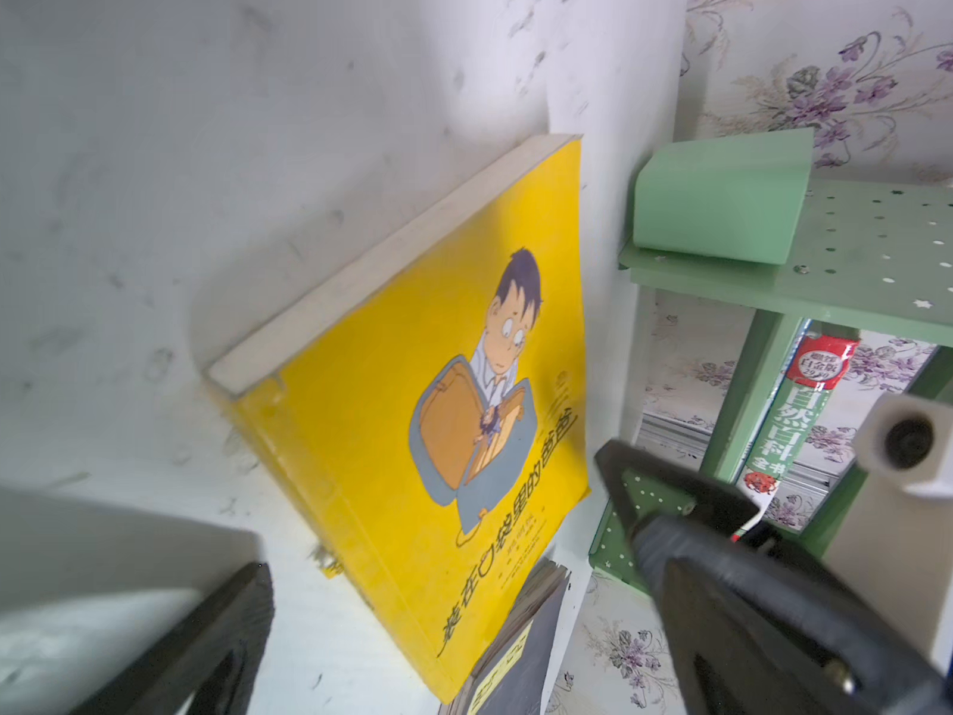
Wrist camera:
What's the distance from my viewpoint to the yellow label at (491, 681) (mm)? 264
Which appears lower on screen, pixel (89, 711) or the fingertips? pixel (89, 711)
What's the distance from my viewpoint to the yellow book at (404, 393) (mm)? 103
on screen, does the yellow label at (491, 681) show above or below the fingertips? below
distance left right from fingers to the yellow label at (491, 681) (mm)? 14 to the right
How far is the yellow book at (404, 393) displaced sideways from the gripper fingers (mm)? 17 to the left
